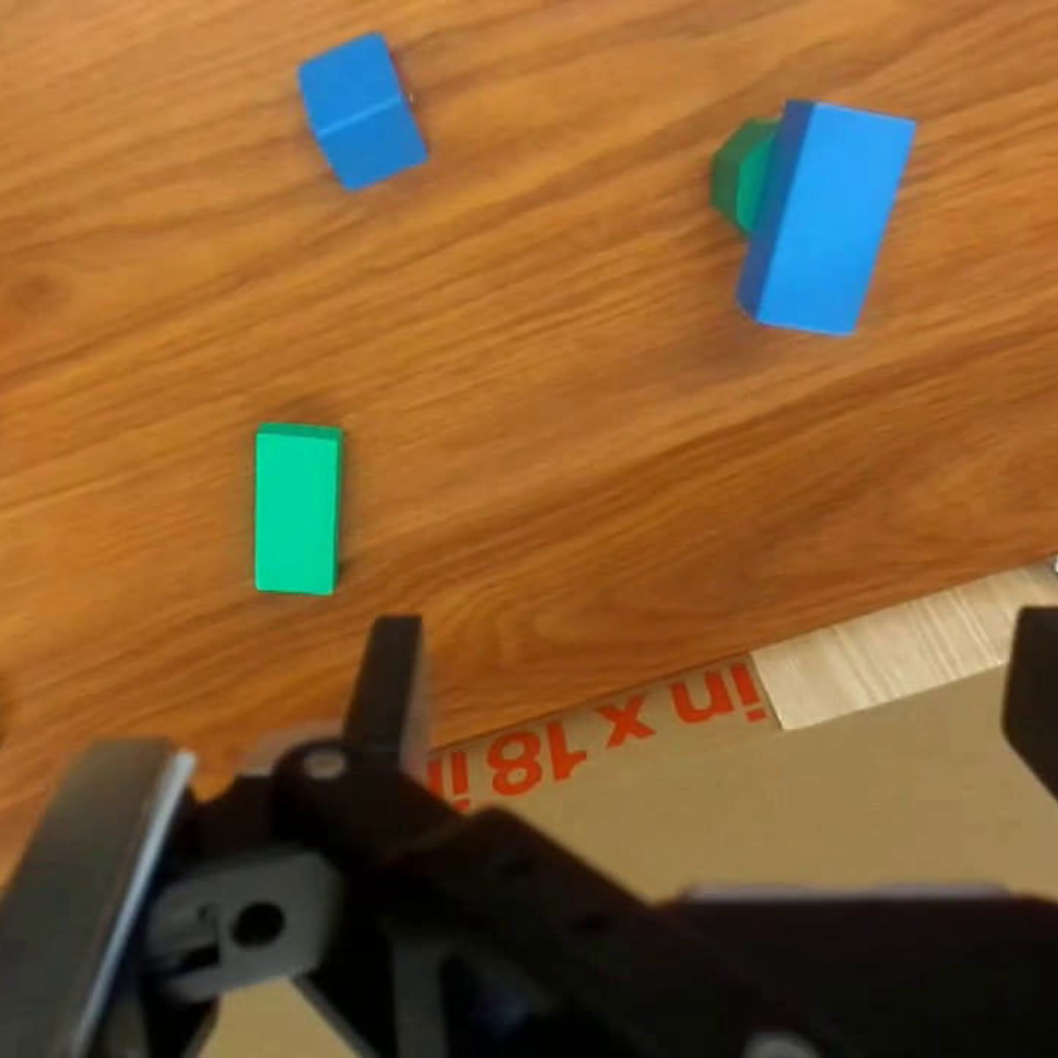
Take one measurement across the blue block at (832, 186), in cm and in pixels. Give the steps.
True size ≈ 5.8 cm
Edge pixels: (796, 329), (852, 108)
Apparent size = √((852 − 796)² + (329 − 108)²) = 228 px
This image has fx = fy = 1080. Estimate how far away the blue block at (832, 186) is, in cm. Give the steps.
Depth = focal length × true size / apparent size = 1080 × 5.8 / 228 = 27.5 cm
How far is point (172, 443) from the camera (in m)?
0.384
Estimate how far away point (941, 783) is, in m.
0.354
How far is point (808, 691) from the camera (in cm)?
40.5
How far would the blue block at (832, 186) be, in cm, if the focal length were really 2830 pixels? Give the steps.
Depth = focal length × true size / apparent size = 2830 × 5.8 / 228 = 72.0 cm
